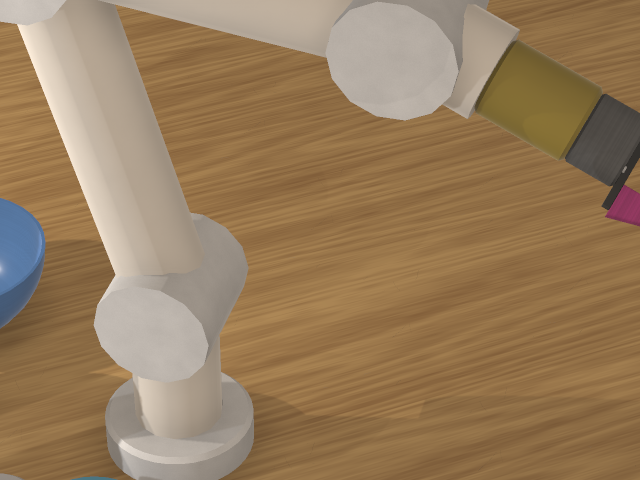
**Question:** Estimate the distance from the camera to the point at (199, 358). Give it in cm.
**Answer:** 151 centimeters

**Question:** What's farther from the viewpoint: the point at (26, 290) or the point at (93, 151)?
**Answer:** the point at (26, 290)

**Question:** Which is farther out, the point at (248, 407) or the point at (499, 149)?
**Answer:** the point at (499, 149)

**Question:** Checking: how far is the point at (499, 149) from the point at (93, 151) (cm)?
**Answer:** 66 centimeters

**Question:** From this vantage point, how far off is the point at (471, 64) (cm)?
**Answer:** 134 centimeters

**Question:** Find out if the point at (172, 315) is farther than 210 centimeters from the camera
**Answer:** nope

